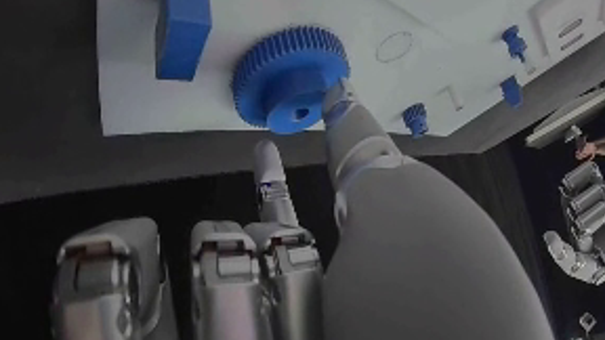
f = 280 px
depth at the gear - 12 cm
breadth of the gear - 5 cm
the small blue block range from camera - 6 cm
